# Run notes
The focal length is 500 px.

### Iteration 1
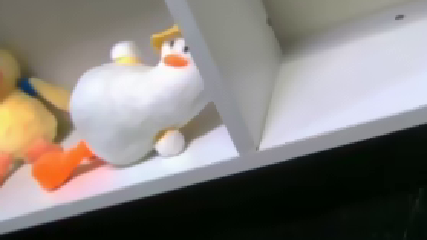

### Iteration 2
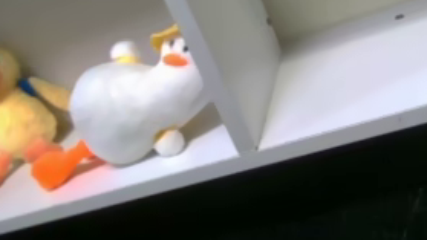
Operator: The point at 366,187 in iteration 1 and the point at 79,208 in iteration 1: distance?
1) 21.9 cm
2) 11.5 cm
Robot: 1)

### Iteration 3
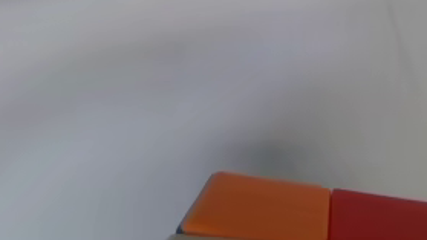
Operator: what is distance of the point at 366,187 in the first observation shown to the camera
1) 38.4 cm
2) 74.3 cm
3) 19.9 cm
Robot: 1)
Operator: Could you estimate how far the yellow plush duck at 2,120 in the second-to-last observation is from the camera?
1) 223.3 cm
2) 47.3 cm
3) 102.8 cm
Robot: 2)
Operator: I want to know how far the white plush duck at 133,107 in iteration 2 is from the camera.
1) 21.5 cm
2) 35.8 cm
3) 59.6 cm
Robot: 2)
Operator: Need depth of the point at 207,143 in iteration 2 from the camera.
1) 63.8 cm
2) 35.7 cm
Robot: 2)
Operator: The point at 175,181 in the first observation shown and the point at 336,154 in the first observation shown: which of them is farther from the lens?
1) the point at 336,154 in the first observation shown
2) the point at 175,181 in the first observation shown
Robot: 1)
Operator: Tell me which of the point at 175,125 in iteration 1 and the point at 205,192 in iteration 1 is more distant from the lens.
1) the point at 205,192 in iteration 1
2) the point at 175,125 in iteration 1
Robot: 1)
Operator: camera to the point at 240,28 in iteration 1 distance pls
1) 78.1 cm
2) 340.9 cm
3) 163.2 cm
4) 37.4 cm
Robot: 4)
